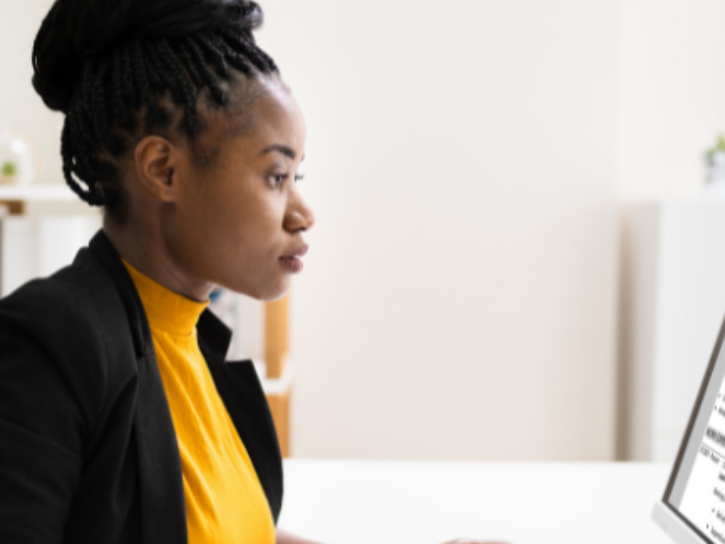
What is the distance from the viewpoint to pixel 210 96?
0.69 meters

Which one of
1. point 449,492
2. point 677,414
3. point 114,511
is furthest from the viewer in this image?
point 677,414

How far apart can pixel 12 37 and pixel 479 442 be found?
5.41 feet

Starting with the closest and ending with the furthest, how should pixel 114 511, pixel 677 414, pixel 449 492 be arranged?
pixel 114 511 < pixel 449 492 < pixel 677 414

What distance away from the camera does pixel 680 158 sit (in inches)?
98.5

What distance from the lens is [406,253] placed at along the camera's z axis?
240 cm

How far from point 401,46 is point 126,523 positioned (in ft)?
6.21

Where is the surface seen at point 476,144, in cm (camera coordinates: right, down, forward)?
(32, -35, 236)

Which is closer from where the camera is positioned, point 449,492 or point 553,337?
point 449,492

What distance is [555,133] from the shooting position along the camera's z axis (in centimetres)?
232

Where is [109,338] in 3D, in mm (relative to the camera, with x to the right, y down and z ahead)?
(-177, 48, 639)

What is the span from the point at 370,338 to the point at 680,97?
117 centimetres

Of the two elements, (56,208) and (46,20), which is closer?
(46,20)

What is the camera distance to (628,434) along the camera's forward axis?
245 centimetres

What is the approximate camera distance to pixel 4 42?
2364 millimetres

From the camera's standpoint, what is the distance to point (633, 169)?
2492 millimetres

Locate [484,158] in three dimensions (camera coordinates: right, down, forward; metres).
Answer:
(0.34, -0.32, 2.35)

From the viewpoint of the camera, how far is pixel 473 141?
2.36m

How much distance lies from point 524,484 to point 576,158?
136 centimetres

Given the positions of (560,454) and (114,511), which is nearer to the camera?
(114,511)

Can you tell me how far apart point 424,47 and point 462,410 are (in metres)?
1.02

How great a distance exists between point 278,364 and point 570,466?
1069mm

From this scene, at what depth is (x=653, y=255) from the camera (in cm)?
221
